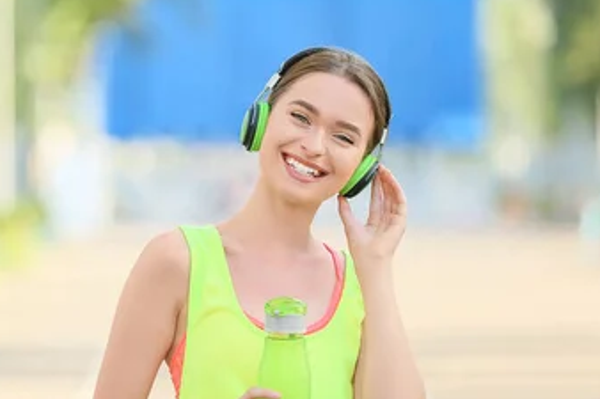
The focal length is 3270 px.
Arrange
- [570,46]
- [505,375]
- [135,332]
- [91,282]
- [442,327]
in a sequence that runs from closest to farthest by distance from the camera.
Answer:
[135,332] < [505,375] < [442,327] < [91,282] < [570,46]

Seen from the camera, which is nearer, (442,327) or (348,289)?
(348,289)

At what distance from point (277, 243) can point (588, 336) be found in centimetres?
3045

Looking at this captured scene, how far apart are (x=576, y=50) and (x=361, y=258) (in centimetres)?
6642

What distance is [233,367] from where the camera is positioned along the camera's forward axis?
5.25 metres

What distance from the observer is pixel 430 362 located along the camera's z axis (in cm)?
3133

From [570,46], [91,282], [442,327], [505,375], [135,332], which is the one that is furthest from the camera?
[570,46]

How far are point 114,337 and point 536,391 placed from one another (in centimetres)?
2140

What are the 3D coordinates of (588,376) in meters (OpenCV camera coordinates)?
(2.47, 1.52, 28.14)

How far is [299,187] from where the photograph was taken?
17.5ft

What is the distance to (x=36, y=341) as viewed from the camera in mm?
35897

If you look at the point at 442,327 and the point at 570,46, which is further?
the point at 570,46

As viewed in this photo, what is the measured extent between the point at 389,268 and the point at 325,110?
0.28 m

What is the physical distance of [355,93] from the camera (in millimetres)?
5388

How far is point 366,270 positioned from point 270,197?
198mm

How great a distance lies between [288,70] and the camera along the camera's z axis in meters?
5.45

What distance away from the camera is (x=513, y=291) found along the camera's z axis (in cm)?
5031

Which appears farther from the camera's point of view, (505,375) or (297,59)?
(505,375)

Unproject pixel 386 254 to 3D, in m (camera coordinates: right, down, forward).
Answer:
(0.14, 0.09, 5.40)

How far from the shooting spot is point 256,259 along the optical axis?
211 inches

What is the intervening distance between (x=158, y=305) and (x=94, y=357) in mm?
27594

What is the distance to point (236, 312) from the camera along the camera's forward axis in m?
5.27

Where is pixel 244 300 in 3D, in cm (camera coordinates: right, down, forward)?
(-9, 16, 530)
